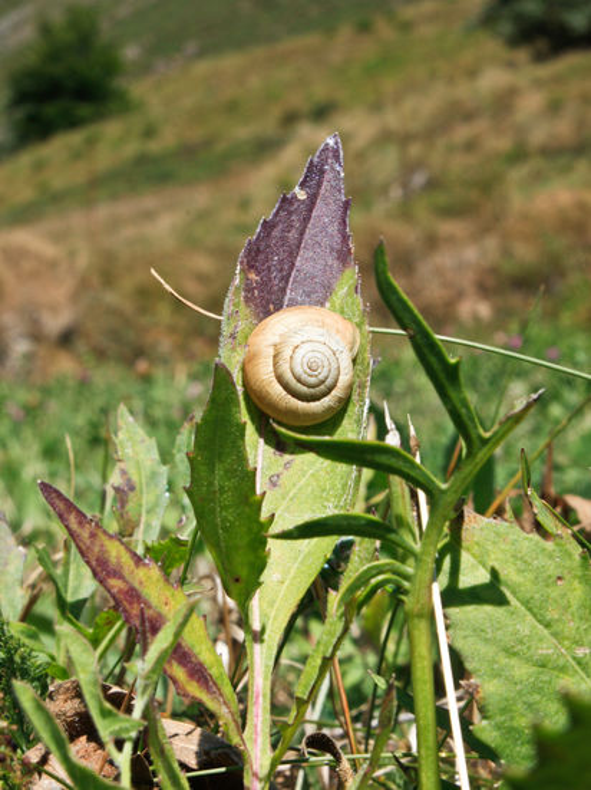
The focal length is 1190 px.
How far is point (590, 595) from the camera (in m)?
0.157
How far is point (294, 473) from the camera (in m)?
0.169
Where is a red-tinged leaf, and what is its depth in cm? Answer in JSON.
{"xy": [151, 609], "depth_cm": 15.0}
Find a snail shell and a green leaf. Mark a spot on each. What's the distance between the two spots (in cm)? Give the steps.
Snail shell: pixel (301, 364), depth ≈ 16.1 cm
Green leaf: pixel (289, 471), depth ≈ 16.9 cm
Gap in the image plane ≈ 1.5 cm
Depth gap = 16.9 - 16.1 = 0.8 cm
Distance = sqrt(gap in the image plane^2 + depth gap^2) = sqrt(1.5^2 + 0.8^2) = 1.7 cm
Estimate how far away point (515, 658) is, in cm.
15.4
